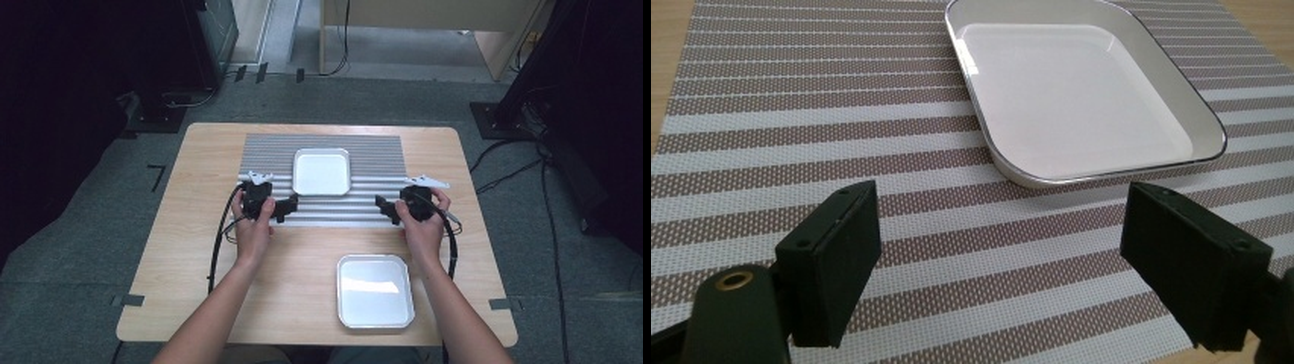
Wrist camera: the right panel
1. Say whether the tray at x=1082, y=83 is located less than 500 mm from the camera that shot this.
yes
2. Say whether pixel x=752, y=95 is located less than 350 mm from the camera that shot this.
yes
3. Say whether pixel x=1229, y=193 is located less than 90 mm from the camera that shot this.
no
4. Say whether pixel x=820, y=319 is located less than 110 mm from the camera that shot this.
yes
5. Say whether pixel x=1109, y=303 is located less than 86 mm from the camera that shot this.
no
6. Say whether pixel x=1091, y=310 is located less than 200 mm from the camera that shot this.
yes
